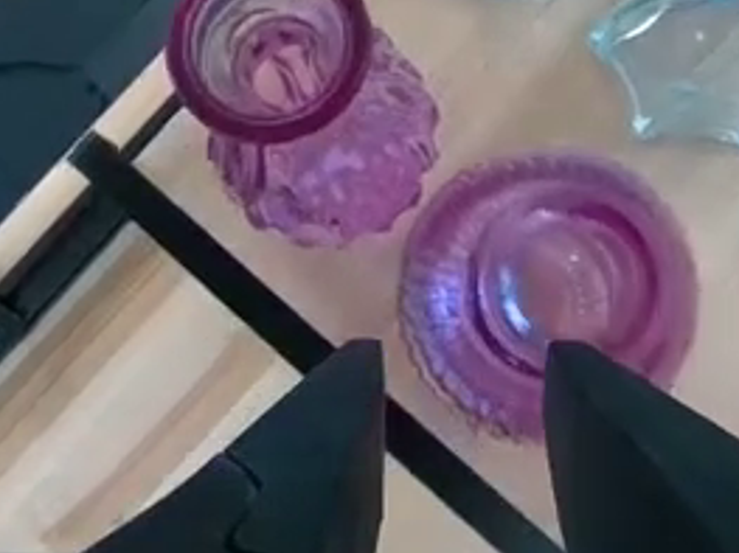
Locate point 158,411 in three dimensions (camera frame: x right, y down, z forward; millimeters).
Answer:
(-95, 61, 421)

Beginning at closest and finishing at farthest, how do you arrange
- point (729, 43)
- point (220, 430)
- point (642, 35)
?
point (729, 43), point (642, 35), point (220, 430)

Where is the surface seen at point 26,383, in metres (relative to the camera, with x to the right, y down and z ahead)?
(-0.158, 0.049, 0.427)

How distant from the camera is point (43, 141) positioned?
4.177 feet

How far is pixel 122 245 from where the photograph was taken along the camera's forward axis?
42.7 centimetres

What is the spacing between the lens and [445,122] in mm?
269

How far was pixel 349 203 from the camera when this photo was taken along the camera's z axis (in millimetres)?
215

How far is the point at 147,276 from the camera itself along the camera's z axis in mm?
426

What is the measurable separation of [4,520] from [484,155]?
0.962 feet

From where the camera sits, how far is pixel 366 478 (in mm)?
84

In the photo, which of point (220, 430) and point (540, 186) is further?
point (220, 430)

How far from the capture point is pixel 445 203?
162 mm

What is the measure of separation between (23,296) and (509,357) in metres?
0.312

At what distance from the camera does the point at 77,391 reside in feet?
1.395

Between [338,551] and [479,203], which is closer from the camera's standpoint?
[338,551]

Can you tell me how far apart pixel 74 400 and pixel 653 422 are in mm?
381

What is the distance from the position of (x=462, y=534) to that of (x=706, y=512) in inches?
13.88
